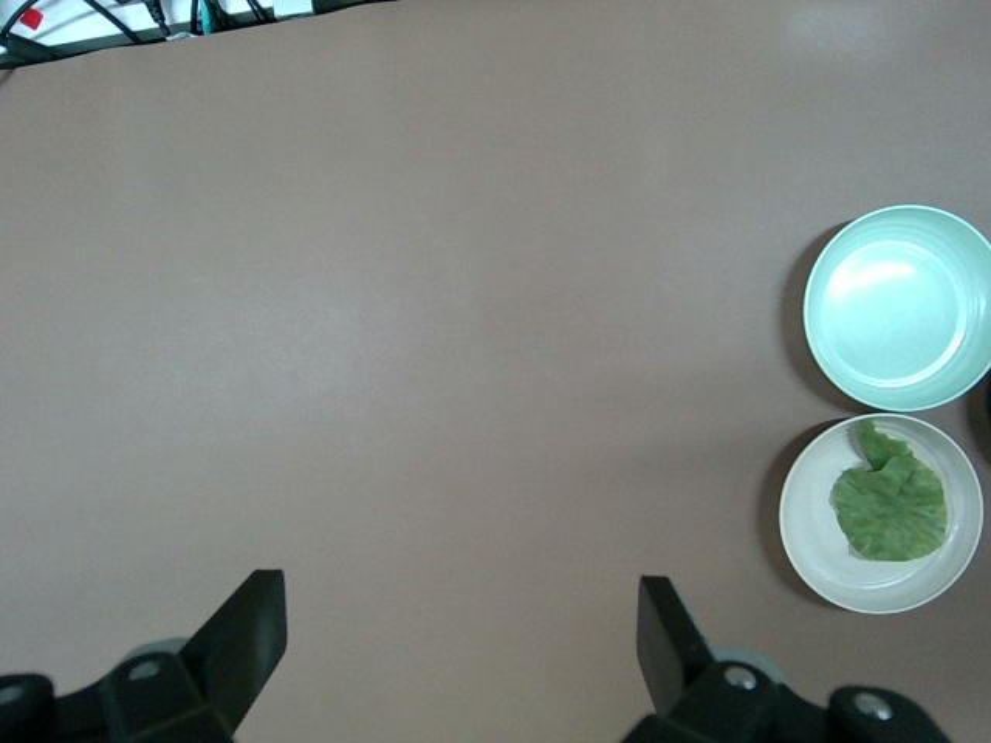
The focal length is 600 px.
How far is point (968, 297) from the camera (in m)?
0.584
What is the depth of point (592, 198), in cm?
59.3
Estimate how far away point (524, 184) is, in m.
0.593
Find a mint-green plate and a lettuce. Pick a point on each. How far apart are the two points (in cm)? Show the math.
Mint-green plate: at (898, 308), depth ≈ 59.0 cm
Lettuce: at (889, 508), depth ≈ 58.9 cm
Difference across the image ≈ 19.8 cm
Depth difference = 59.0 − 58.9 = 0.1 cm
Straight-line distance = √(difference across the image² + depth difference²) = √(19.8² + 0.1²) = 19.8 cm
